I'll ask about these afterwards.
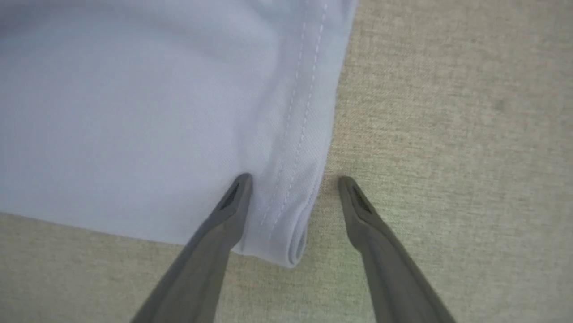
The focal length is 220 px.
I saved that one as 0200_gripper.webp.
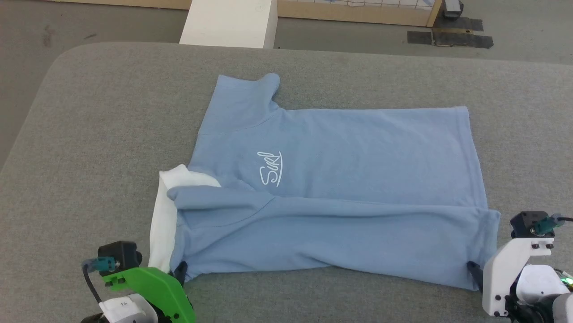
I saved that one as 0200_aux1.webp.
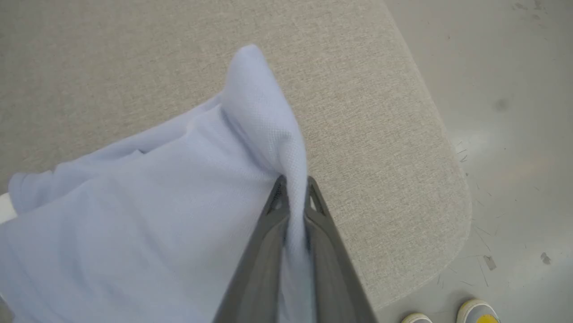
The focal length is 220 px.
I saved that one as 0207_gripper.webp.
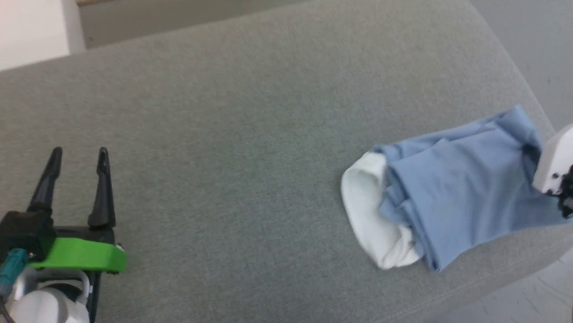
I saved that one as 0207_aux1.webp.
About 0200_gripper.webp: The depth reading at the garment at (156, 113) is 94 mm.
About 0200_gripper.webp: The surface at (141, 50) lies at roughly 90 mm from the camera.
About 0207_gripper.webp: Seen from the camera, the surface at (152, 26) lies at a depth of 190 mm.
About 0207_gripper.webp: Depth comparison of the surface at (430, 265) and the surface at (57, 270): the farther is the surface at (430, 265).
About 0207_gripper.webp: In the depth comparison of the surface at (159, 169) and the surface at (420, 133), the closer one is the surface at (159, 169).
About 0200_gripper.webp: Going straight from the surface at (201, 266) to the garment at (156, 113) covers 68 mm.
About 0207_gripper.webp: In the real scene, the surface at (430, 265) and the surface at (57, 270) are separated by 298 mm, point to point.
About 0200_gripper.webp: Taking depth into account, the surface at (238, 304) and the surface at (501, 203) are 136 mm apart.
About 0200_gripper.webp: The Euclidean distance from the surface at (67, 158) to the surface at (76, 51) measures 48 mm.
